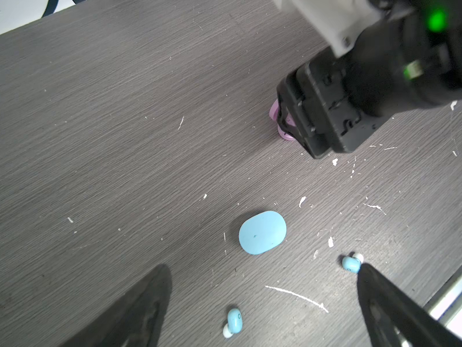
how far left-right is the shut blue case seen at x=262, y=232 relative to the hand
[metres] Answer in a sentence. Answer: The horizontal offset in the image from the tool tip to the shut blue case is 0.003 m to the right.
Give the along-axis distance from the fingertip plane to the shut blue case. [metres] Answer in a sentence. Answer: Along the tool axis, the shut blue case sits beyond the tool tip by 0.109 m.
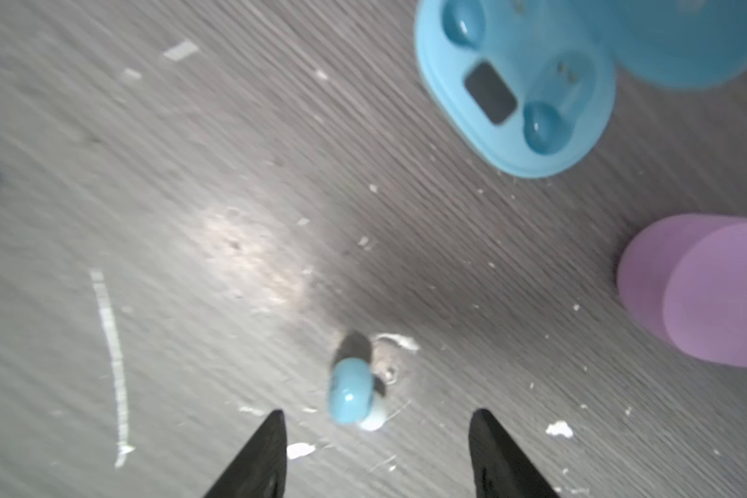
how far left-right is the blue charging case seen at x=515, y=77 relative to the hand
[metres] Answer in a sentence. Answer: The horizontal offset in the image from the tool tip to the blue charging case seen at x=515, y=77 is 0.034 m to the right.
Give the along-axis distance from the fingertip plane to the blue charging case seen at x=515, y=77. [metres] Answer in a sentence. Answer: Along the tool axis, the blue charging case seen at x=515, y=77 sits beyond the tool tip by 0.032 m.
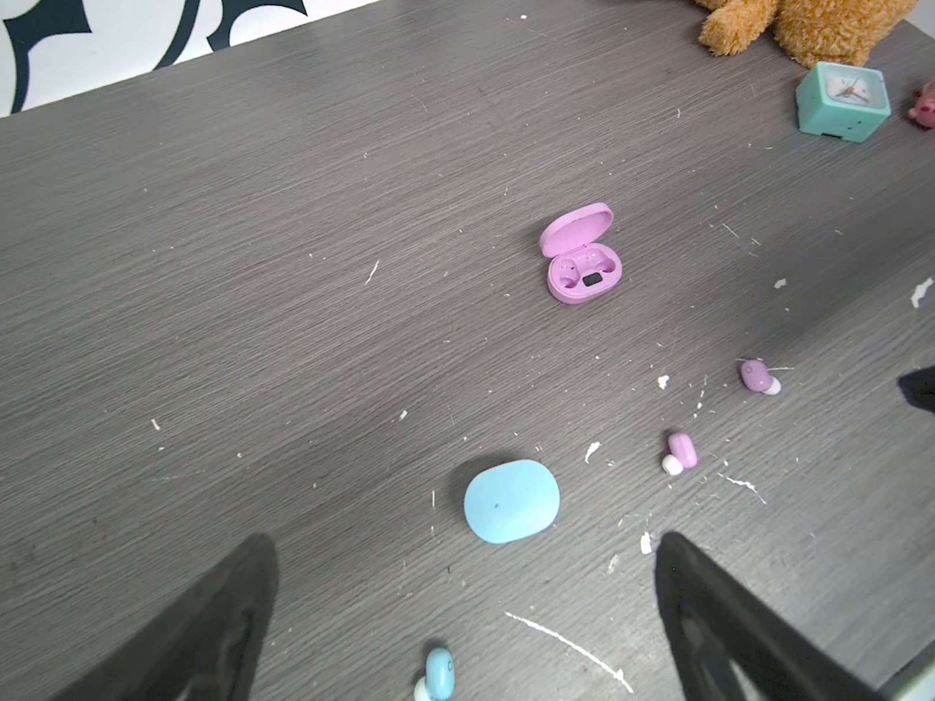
how far left-right is the blue case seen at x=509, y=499 relative to the hand
[metres] Answer in a sentence. Answer: The horizontal offset in the image from the tool tip to the blue case is 0.032 m to the right.
Give the along-axis distance from the fingertip plane to the blue case. [metres] Answer in a sentence. Answer: Along the tool axis, the blue case sits beyond the tool tip by 0.106 m.
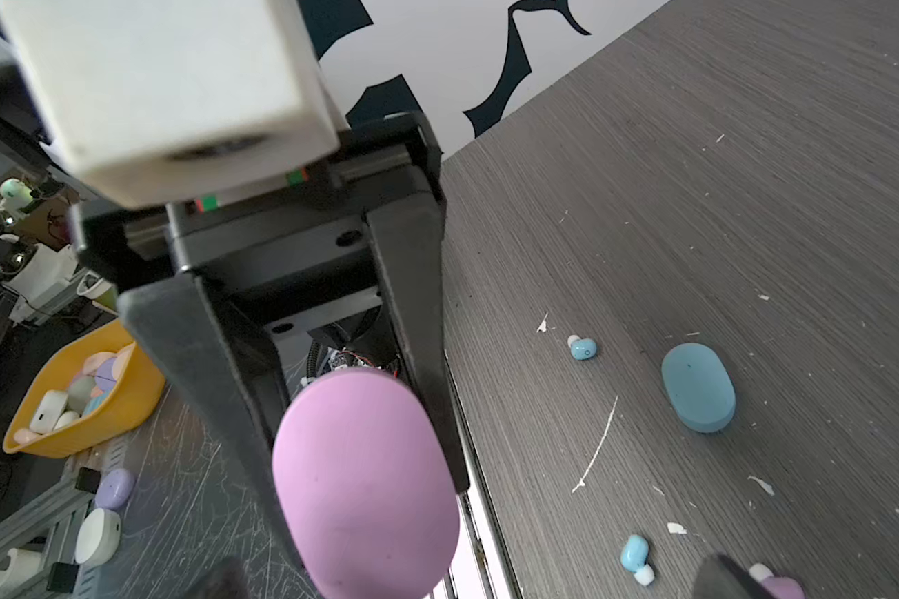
how far left-right is the blue case seen at x=698, y=387 relative to the hand
[metres] Answer in a sentence. Answer: The horizontal offset in the image from the tool tip to the blue case seen at x=698, y=387 is 0.148 m to the right.
Give the along-axis distance from the fingertip plane to the blue case seen at x=698, y=387. [metres] Answer in a sentence. Answer: Along the tool axis, the blue case seen at x=698, y=387 sits beyond the tool tip by 0.202 m.
